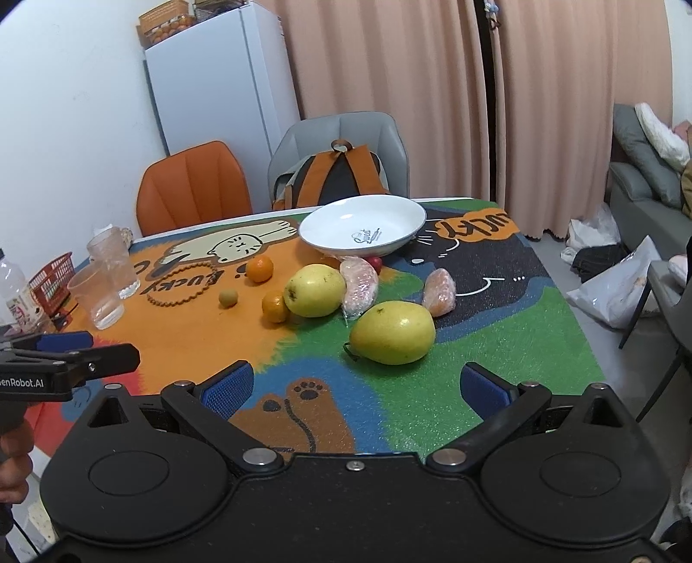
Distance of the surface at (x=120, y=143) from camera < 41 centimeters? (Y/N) N
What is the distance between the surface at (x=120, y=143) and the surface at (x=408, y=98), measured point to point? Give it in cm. 133.3 centimeters
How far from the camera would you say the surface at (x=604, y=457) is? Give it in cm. 4.5 centimeters
